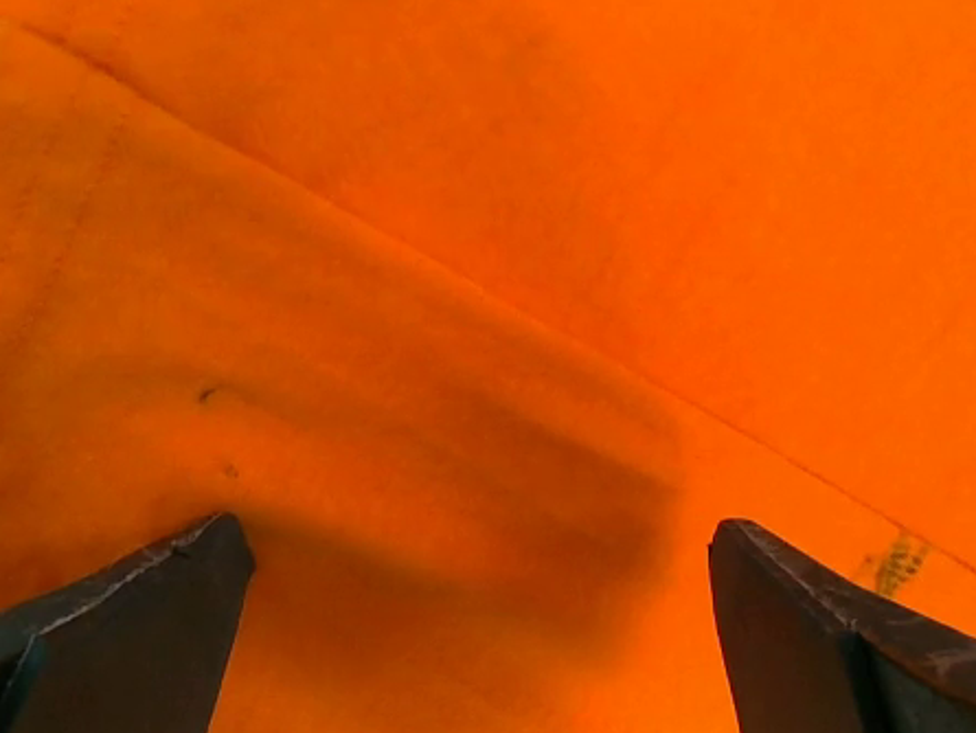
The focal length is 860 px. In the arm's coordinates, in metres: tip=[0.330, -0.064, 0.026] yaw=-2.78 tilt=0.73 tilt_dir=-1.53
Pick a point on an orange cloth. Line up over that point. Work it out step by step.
Orange cloth: pixel (696, 170)
Spot straight below the gripper: (461, 523)
Error right in the image ≈ 0.043 m
Error up in the image ≈ 0.063 m
Image right, in the arm's axes = (cos(yaw), sin(yaw)) = (cos(-2.78), sin(-2.78)) = (-0.935, -0.354)
Image up, in the arm's axes = (-sin(yaw), cos(yaw)) = (0.354, -0.935)
Move = error right × image right + error up × image up = 0.043 × (-0.935, -0.354) + 0.063 × (0.354, -0.935) = (-0.018, -0.074) m
Target = tip + move = (0.330, -0.064) + (-0.018, -0.074) = (0.312, -0.138) m
Distance to move = √((-0.018)² + (-0.074)²) = 0.076 m
Lined up to begin with (within 0.02 m)? 0.076 ≥ 0.02, so no
